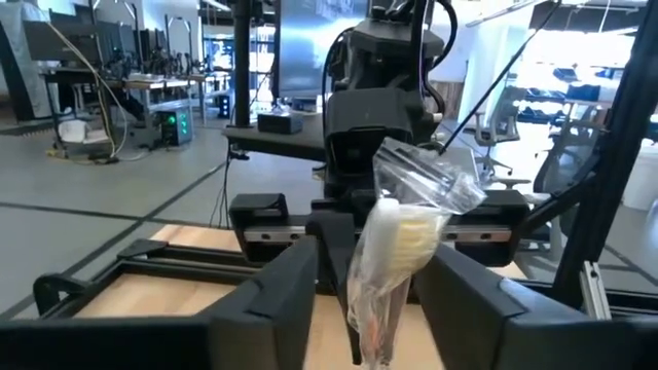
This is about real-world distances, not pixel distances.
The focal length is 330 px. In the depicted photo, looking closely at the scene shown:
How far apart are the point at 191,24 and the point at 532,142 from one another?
4.975 meters

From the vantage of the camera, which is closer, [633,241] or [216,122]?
[633,241]

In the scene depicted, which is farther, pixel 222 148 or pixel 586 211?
pixel 222 148

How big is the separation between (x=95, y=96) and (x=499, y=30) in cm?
529.7

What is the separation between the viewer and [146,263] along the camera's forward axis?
0.546 m

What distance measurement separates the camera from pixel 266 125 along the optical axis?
1.003 metres

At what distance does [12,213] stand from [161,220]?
105.8cm

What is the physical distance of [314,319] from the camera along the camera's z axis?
47.7 centimetres

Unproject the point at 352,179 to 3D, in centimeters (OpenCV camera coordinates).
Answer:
(1.4, -0.6, 22.2)

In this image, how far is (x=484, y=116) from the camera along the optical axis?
147.54 inches

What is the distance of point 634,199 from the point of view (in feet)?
10.295

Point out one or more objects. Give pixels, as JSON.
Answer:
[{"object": "clear wrapper", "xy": [412, 222]}]

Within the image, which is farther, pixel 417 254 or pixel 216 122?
pixel 216 122

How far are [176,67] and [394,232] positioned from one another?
17.451 feet

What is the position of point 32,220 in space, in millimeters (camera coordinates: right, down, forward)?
(-2104, 226, 2315)

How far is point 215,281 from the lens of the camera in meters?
0.537

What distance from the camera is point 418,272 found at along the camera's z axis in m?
0.099

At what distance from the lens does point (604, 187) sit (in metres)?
0.440
